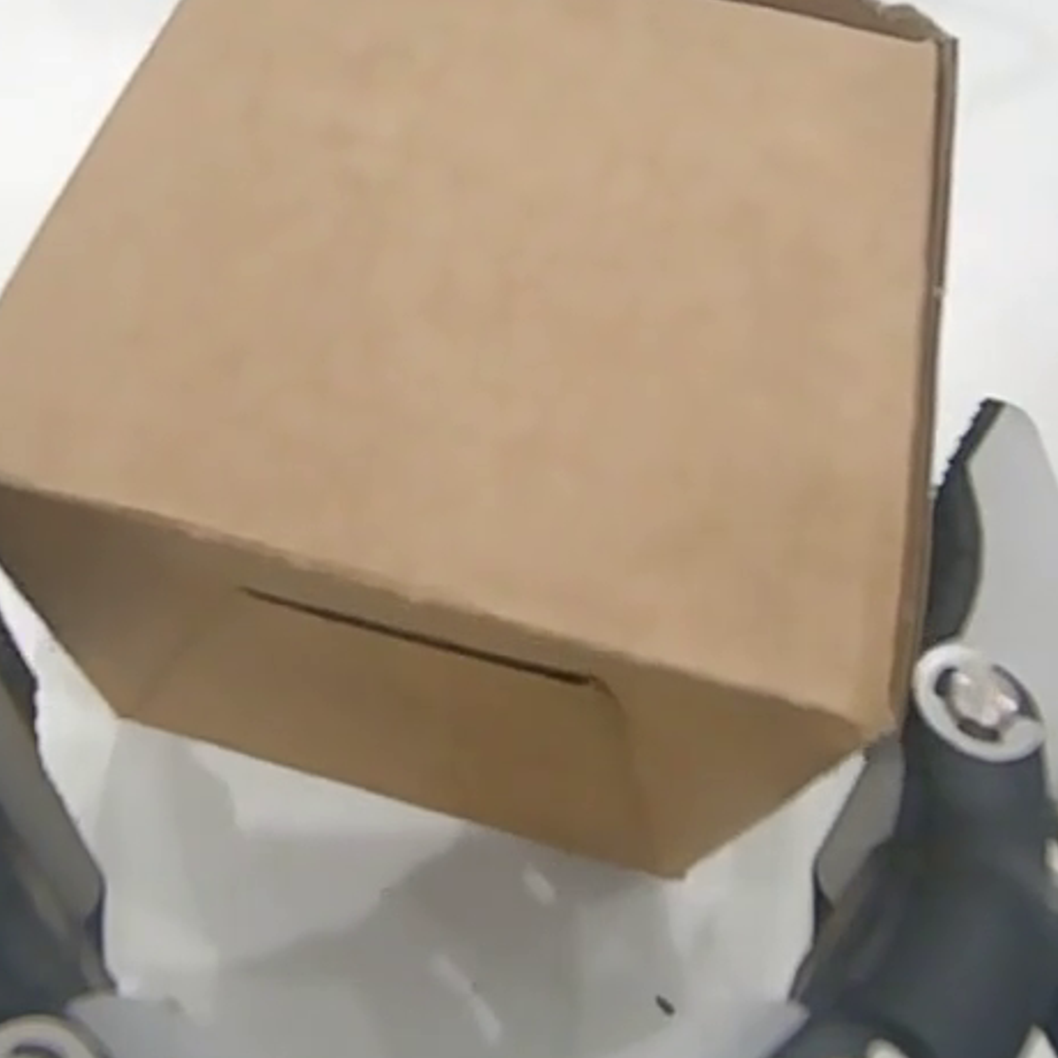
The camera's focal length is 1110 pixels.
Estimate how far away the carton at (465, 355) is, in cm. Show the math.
Physical span ≈ 8.0 cm
Edge pixels: (41, 225), (923, 495)
Span in the image = √((923 - 41)² + (495 - 225)²) = 922 px
Depth = focal length · physical span / span in the image = 1110 · 8.0 / 922 = 9.6 cm
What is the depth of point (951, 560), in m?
0.100
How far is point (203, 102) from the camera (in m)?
0.110
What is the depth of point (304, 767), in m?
0.149
